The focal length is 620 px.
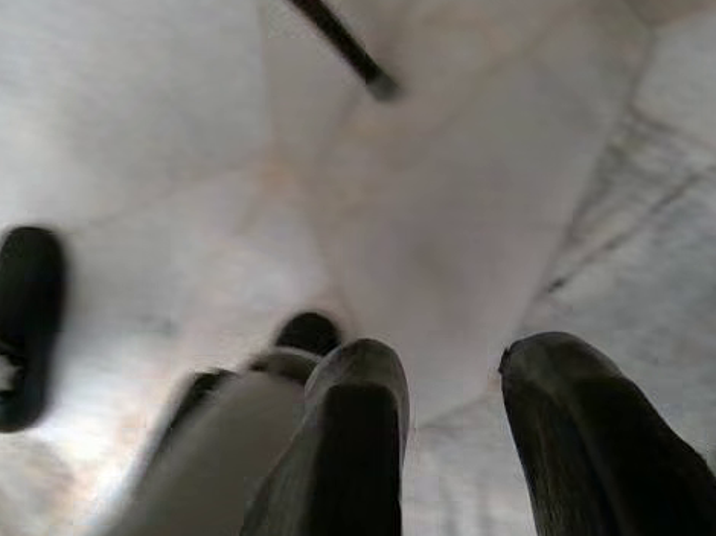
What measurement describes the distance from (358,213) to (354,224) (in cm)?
1.1

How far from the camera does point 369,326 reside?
61.9 centimetres

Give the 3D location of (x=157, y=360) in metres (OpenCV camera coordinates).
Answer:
(-0.201, 0.093, 0.614)

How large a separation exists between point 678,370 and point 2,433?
694 millimetres

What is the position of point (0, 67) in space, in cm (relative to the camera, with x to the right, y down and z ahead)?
(-33.4, -18.7, 58.4)

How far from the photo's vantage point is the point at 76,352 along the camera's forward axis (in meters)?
0.610

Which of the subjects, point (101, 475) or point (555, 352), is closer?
point (555, 352)

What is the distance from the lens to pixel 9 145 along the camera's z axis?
586 millimetres

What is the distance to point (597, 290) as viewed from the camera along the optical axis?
62.8 cm

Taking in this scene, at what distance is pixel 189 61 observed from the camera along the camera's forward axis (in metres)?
0.595

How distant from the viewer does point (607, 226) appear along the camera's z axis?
2.063 ft

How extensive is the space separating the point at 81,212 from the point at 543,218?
17.90 inches

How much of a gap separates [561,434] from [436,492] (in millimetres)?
592

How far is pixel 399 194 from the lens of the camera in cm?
61.7

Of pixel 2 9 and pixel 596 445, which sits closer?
pixel 596 445

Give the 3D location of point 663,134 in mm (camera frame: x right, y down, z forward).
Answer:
(315, -137, 634)

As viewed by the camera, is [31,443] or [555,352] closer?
[555,352]

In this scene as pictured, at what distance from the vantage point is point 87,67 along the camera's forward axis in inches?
23.18

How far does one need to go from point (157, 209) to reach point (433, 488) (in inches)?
15.50

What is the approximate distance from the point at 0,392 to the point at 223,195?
0.278 m

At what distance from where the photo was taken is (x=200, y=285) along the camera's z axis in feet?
2.011
